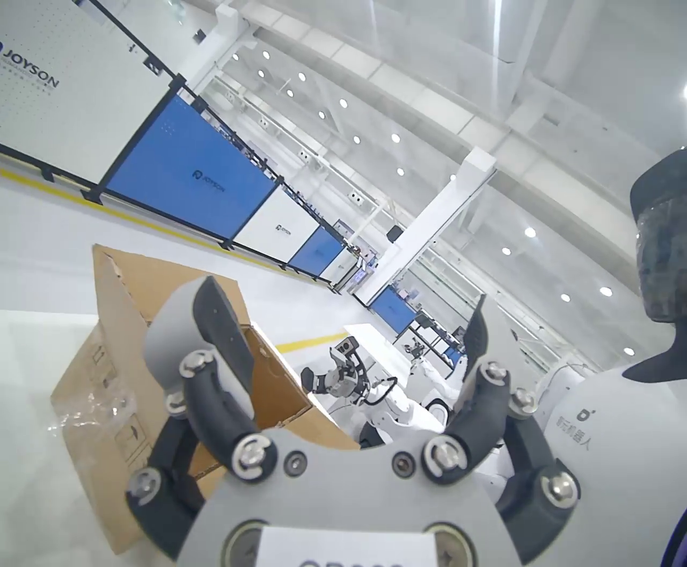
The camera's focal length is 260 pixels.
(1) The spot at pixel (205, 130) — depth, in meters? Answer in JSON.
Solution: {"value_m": 2.11}
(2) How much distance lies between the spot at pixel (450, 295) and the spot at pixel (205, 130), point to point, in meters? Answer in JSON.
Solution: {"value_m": 6.79}
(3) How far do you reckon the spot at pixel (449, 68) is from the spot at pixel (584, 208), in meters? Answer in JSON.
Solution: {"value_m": 3.78}
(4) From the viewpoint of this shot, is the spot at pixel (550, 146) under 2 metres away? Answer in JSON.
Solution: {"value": false}
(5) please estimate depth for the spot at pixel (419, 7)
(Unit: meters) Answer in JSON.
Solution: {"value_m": 4.13}
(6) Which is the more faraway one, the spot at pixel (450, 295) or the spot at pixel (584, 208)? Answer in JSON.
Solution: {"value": "spot at pixel (450, 295)"}
